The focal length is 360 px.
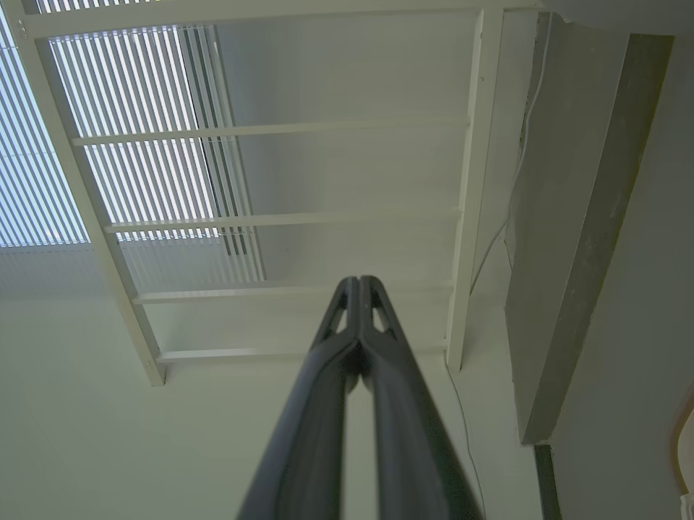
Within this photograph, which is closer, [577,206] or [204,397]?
[577,206]

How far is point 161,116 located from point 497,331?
1.013 meters

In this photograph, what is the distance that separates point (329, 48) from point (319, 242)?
1.638 feet

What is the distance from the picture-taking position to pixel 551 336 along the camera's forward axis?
0.744m

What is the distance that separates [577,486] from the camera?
2.571ft

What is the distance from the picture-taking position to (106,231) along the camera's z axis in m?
0.774

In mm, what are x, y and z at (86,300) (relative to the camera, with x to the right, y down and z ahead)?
(-812, 126, 1082)

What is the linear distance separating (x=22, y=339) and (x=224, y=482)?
77.5cm

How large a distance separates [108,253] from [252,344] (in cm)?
42.7

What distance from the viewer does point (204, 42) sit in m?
0.734

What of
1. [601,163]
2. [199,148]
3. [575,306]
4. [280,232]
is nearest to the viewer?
[601,163]

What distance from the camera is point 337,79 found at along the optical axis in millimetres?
854

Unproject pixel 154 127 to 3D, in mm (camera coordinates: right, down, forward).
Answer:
(-444, -306, 803)

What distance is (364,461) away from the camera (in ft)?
2.945

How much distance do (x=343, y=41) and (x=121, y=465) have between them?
47.35 inches

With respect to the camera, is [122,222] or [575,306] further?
[122,222]

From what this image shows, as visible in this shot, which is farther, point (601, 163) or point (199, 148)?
point (199, 148)

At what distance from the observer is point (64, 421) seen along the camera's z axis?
3.117ft

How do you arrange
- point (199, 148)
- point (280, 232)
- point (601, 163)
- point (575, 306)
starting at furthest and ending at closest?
point (280, 232) → point (199, 148) → point (575, 306) → point (601, 163)

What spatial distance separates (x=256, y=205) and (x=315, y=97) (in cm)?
33.4

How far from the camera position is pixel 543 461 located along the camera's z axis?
889mm

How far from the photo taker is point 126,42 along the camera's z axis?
0.724 m

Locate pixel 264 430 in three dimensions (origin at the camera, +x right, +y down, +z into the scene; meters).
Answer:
(-0.216, 0.451, 0.925)
